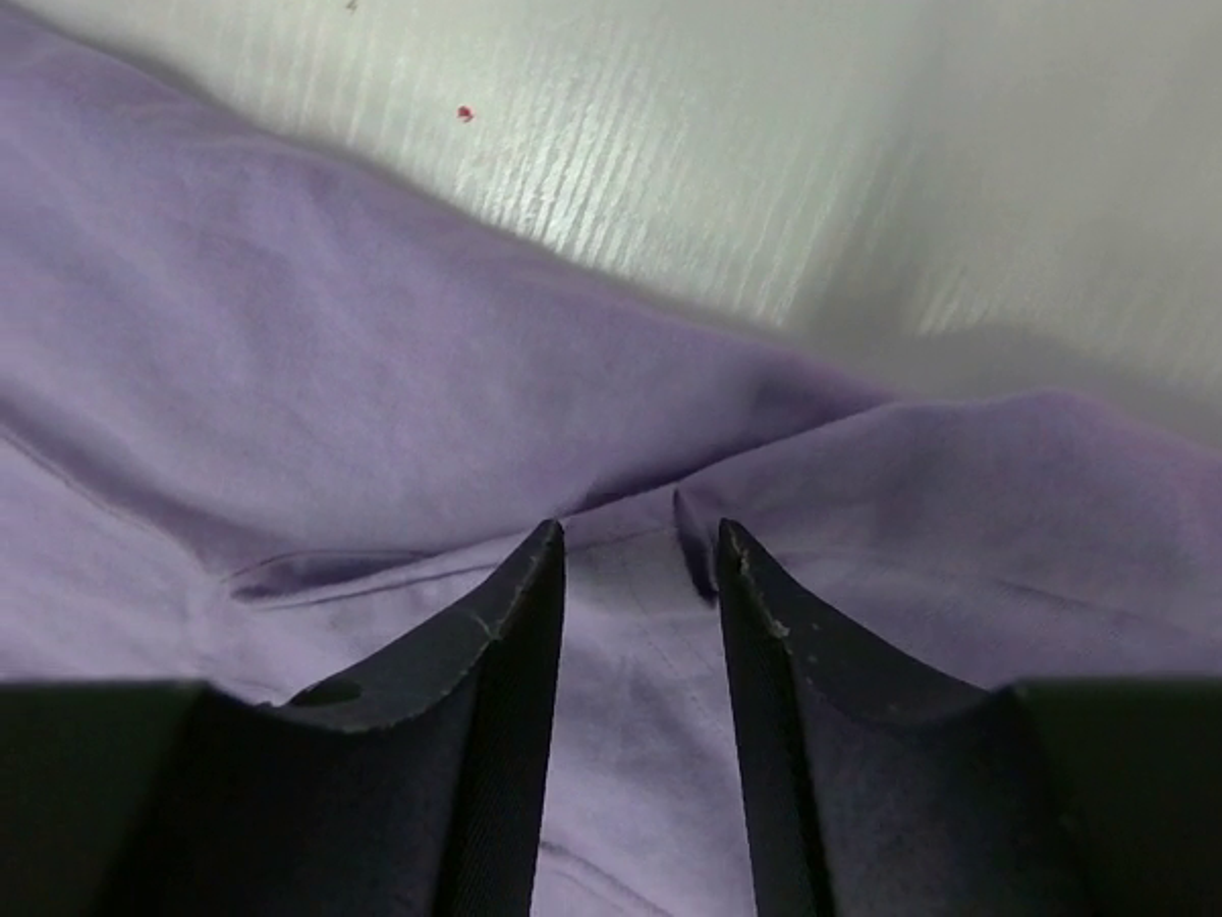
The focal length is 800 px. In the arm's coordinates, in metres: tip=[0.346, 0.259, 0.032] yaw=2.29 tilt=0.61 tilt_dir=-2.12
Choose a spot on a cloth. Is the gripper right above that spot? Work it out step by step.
Cloth: at (245, 347)
Going straight down, the gripper lands at: (643, 529)
Error right in the picture ≈ -0.084 m
Error up in the picture ≈ 0.033 m
Picture right, in the arm's axes = (cos(yaw), sin(yaw)) = (cos(2.29), sin(2.29)) = (-0.659, 0.752)
Picture up, in the arm's axes = (-sin(yaw), cos(yaw)) = (-0.752, -0.659)
Move = error right · picture right + error up · picture up = -0.084 · (-0.659, 0.752) + 0.033 · (-0.752, -0.659) = (0.031, -0.085) m
New position = tip + move = (0.346, 0.259) + (0.031, -0.085) = (0.377, 0.174) m
Distance to move = √(0.031² + (-0.085)²) = 0.090 m
Lined up (within 0.02 m)? 0.090 ≥ 0.02, so no
